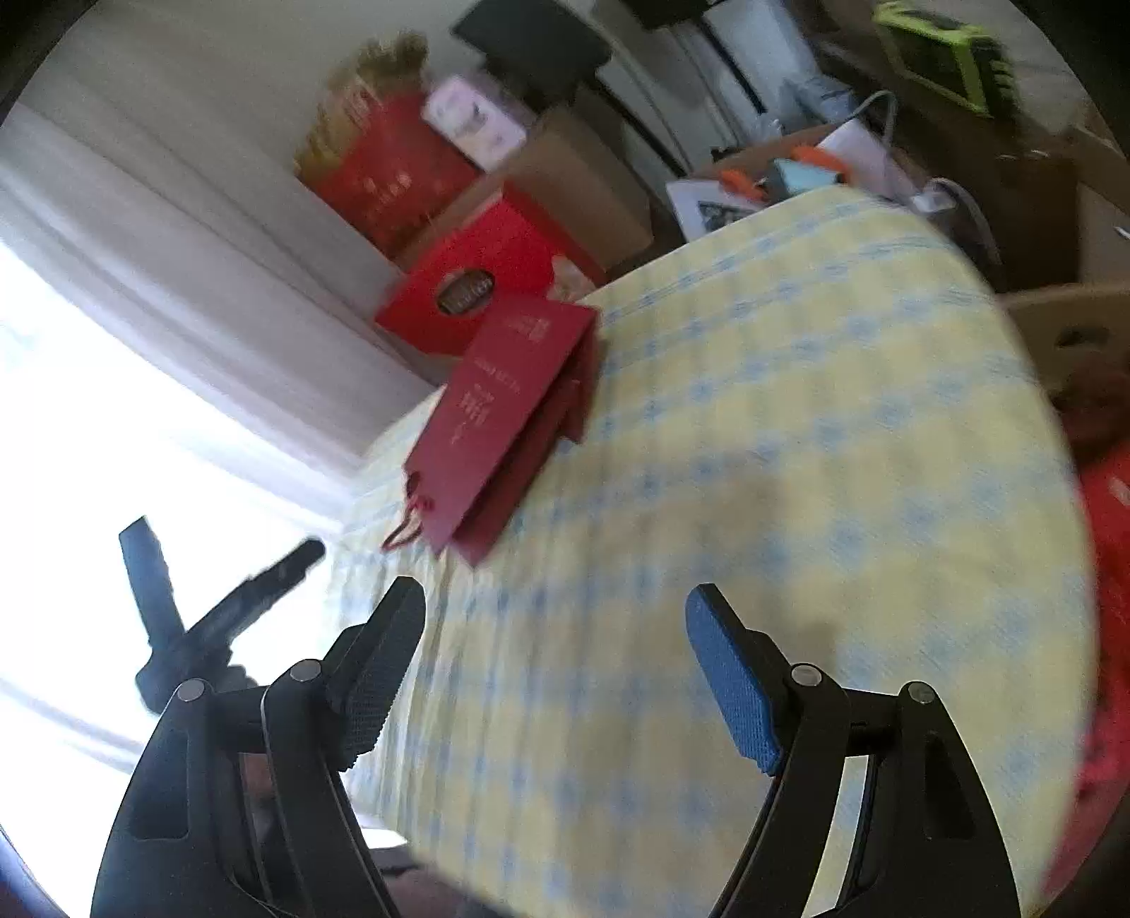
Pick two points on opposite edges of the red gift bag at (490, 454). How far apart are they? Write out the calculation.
Actual size: about 16.7 cm
Edges: (437, 553), (571, 303)
Size in the image = sqrt((571 - 437)^2 + (553 - 303)^2) = 284 px
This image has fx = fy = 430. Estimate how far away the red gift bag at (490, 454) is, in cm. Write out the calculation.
Depth = focal length * actual size / size in the image = 430 * 16.7 / 284 = 25.3 cm
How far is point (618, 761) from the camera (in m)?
0.140
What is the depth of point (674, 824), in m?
0.112
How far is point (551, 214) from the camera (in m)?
0.573
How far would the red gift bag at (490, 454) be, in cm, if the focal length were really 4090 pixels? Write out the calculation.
Depth = focal length * actual size / size in the image = 4090 * 16.7 / 284 = 240.5 cm
